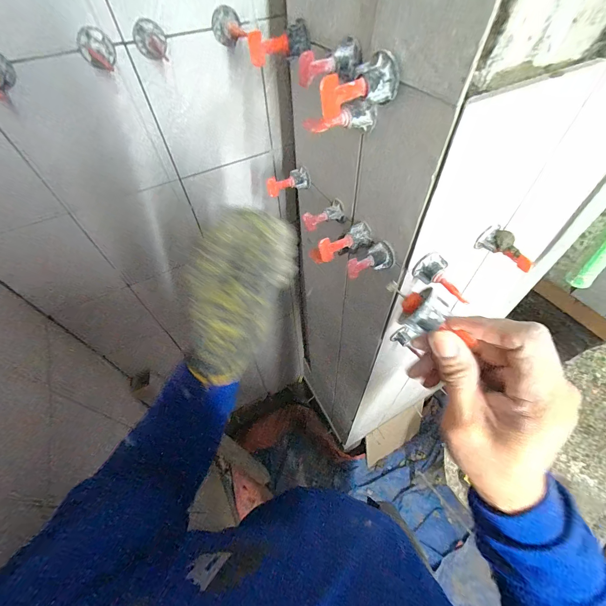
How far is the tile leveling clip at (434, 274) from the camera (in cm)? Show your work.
Opposite edges: (411, 272), (468, 301)
True size ≈ 6.3 cm
Size in the image = √((468 − 411)² + (301 − 272)²) = 64 px
Focal length ≈ 290 px
Depth = focal length × true size / size in the image = 290 × 6.3 / 64 = 28.5 cm
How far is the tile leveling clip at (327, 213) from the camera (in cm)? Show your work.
Opposite edges: (302, 221), (344, 210)
True size ≈ 5.3 cm
Size in the image = √((344 − 302)² + (221 − 210)²) = 43 px
Depth = focal length × true size / size in the image = 290 × 5.3 / 43 = 35.7 cm
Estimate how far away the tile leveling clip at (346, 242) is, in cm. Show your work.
Opposite edges: (320, 255), (370, 228)
True size ≈ 6.5 cm
Size in the image = √((370 − 320)² + (255 − 228)²) = 57 px
Depth = focal length × true size / size in the image = 290 × 6.5 / 57 = 33.1 cm
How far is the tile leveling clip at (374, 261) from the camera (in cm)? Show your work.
Opposite edges: (347, 265), (394, 252)
True size ≈ 5.1 cm
Size in the image = √((394 − 347)² + (265 − 252)²) = 49 px
Depth = focal length × true size / size in the image = 290 × 5.1 / 49 = 30.2 cm
